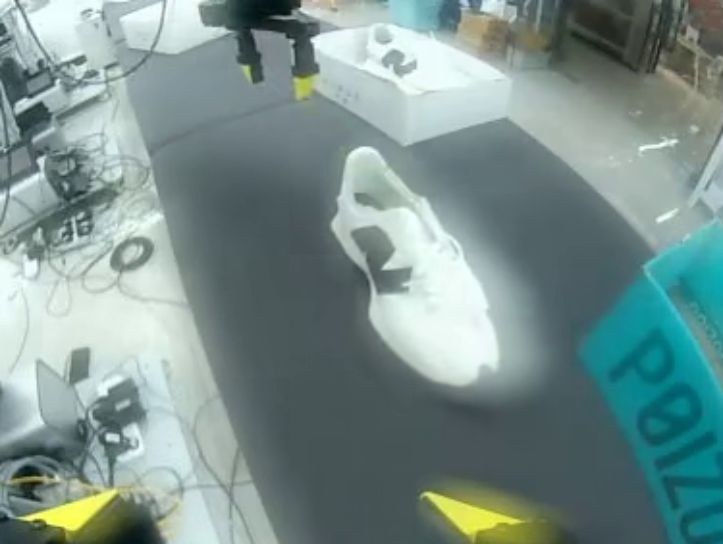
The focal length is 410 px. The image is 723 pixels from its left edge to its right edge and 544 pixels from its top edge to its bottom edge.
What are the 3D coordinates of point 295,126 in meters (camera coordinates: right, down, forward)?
(-0.111, -0.278, 0.730)

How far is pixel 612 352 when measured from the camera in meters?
0.395

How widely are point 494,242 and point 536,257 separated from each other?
0.215 feet

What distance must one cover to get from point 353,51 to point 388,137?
1.170 feet

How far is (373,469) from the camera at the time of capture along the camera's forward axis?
1.159 ft

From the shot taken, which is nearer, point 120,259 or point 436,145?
point 436,145

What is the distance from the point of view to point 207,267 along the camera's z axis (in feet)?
1.648

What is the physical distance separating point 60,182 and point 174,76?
1.254 m

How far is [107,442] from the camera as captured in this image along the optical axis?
0.891 metres

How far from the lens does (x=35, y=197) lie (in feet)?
4.980

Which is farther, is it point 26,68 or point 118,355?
point 26,68

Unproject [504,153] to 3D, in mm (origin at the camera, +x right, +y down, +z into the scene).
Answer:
(269, -225, 706)

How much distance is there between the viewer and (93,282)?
4.668ft

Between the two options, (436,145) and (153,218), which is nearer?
(436,145)

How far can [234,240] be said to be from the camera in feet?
1.749

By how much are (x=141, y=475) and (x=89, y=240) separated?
1.219 meters

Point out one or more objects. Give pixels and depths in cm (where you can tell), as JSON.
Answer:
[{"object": "shoe", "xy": [415, 271], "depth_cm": 40.4}, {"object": "shoebox", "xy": [714, 446]}, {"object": "white box", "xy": [415, 76], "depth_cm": 79.5}]

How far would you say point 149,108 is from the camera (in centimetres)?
82.5
